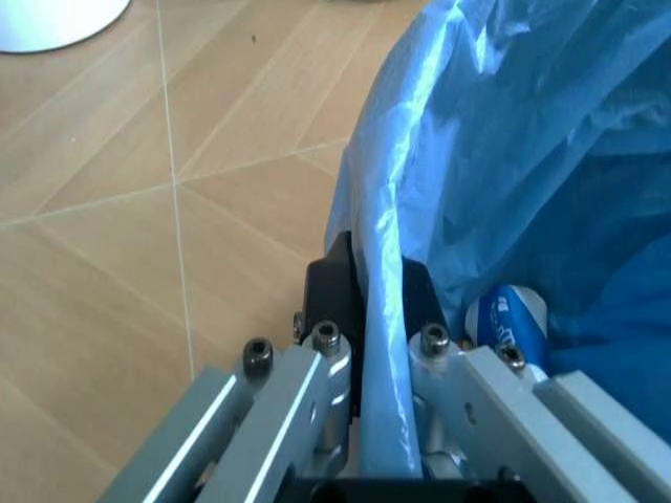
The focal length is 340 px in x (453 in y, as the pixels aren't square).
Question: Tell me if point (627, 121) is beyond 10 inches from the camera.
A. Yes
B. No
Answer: B. No

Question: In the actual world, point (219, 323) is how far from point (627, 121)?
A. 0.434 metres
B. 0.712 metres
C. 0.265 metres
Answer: A. 0.434 metres

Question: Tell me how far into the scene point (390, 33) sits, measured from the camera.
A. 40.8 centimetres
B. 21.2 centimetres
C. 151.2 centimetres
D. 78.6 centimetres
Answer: D. 78.6 centimetres

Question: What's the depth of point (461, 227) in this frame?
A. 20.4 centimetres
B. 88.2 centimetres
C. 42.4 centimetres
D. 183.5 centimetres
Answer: A. 20.4 centimetres

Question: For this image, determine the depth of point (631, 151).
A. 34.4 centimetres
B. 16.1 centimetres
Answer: B. 16.1 centimetres

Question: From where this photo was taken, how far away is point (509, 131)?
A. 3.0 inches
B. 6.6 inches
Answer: B. 6.6 inches

